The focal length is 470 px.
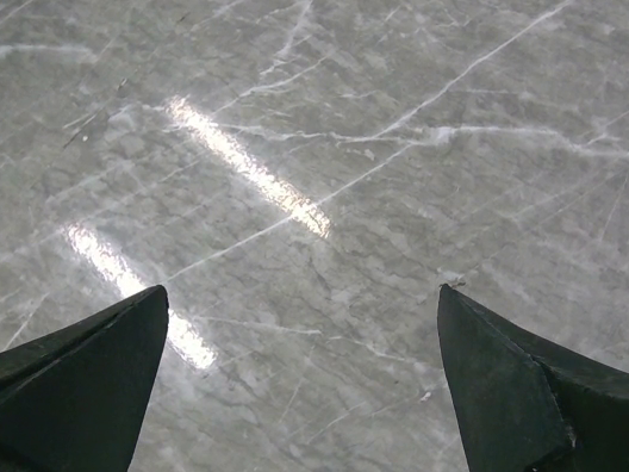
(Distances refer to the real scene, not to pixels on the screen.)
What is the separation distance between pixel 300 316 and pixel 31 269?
21.8cm

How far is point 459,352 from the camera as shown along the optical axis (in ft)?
0.413

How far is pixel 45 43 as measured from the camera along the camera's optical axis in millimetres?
404

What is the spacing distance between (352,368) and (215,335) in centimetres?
10.1

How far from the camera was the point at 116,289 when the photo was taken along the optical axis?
0.354 meters

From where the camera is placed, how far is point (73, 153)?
1.248 feet

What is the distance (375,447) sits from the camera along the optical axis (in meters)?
0.310

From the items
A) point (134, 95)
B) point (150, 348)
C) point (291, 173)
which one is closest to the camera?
point (150, 348)

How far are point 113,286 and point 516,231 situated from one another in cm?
29.7

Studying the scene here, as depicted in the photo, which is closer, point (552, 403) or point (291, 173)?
point (552, 403)

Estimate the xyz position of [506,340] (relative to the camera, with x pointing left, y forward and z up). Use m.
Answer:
(-0.041, 0.099, -0.022)

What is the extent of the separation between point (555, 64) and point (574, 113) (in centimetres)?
4.0

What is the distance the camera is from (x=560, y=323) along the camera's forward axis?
0.310 meters

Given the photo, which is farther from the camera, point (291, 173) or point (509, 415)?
point (291, 173)

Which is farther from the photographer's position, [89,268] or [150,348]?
[89,268]

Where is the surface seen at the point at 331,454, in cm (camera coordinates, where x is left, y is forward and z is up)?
(-1.2, 31.3, -14.7)

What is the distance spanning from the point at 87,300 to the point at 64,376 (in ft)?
0.964

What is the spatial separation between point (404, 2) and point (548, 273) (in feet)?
0.762

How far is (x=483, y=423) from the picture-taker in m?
0.108

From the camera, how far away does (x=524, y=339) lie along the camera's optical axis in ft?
0.328

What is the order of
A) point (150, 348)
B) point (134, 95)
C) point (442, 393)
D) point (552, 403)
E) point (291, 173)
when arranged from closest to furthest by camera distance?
point (552, 403)
point (150, 348)
point (442, 393)
point (291, 173)
point (134, 95)

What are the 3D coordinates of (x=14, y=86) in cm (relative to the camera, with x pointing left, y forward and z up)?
(25.7, 40.0, 12.8)

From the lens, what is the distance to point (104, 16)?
401 mm
